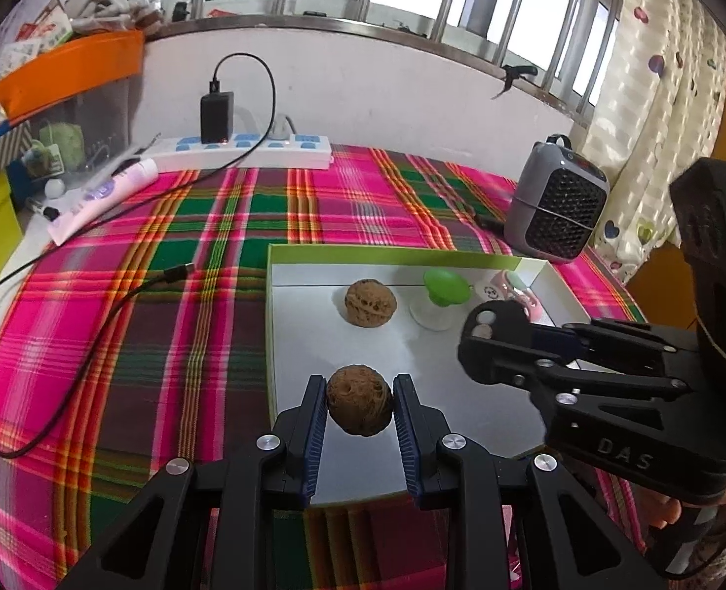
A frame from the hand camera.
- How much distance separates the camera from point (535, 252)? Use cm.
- Approx. 30.0 cm.
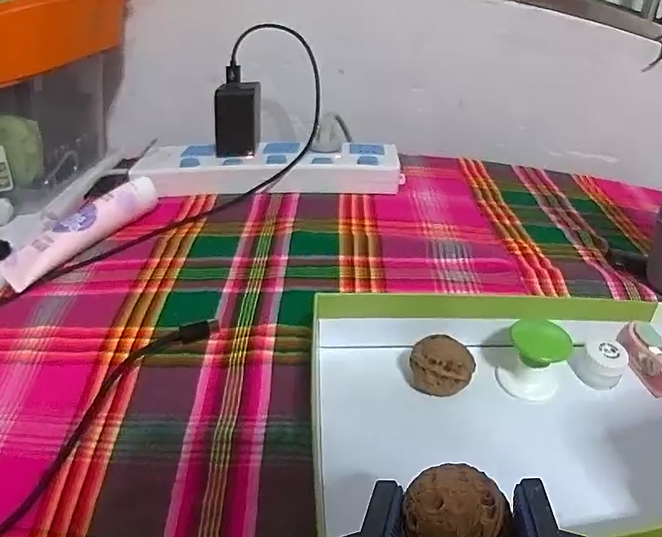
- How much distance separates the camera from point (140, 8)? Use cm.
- Approx. 52.5 cm.
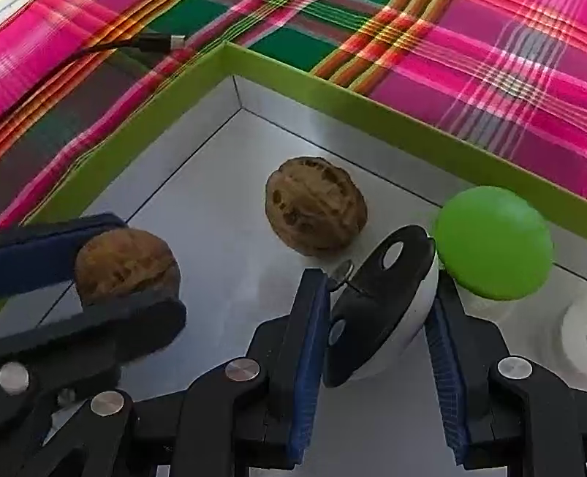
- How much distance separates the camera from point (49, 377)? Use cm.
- Approx. 8.4 cm.
